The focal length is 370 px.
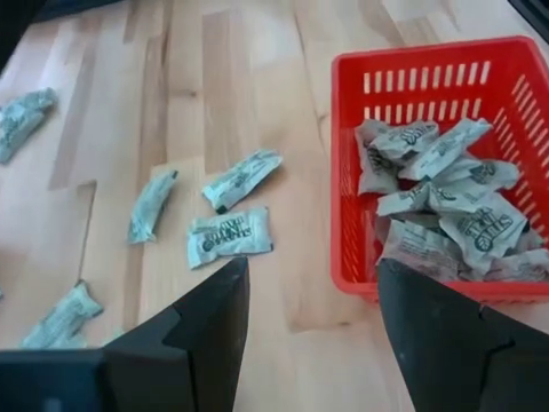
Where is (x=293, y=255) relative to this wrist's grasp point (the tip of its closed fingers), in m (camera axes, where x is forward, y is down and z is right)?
(0.114, 0.010, -0.001)

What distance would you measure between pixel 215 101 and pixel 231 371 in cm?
26.7

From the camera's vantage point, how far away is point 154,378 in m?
0.045

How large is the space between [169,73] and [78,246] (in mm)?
181

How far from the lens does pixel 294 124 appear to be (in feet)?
0.928

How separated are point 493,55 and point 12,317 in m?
0.336

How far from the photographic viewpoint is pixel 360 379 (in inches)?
7.09

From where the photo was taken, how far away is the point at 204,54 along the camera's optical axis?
355 millimetres

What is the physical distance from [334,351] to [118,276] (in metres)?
0.143

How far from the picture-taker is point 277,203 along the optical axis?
9.70 inches

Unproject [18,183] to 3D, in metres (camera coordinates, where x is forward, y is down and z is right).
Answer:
(0.304, -0.018, -0.209)

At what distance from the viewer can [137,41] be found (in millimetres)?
389

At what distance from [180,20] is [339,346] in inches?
14.48

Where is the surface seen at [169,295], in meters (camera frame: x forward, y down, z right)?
(0.224, 0.054, -0.063)

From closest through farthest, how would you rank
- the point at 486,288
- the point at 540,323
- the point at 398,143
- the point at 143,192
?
the point at 486,288, the point at 540,323, the point at 398,143, the point at 143,192

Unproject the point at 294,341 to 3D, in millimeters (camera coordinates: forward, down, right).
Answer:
(196, 72, 11)

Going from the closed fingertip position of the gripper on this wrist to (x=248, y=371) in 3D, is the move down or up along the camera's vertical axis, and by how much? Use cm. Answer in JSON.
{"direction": "down", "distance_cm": 6.6}

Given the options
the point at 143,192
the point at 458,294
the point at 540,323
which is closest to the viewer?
the point at 458,294

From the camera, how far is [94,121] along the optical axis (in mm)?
330

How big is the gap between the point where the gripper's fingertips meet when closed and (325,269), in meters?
0.108

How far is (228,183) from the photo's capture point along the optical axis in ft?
0.819

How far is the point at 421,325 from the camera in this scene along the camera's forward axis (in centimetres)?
7.8

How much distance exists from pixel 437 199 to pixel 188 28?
0.323 meters

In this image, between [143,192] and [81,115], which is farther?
[81,115]

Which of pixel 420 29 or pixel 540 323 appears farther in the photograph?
pixel 420 29

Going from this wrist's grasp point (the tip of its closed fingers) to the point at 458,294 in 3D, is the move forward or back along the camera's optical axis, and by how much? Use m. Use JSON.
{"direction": "back", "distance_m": 0.030}
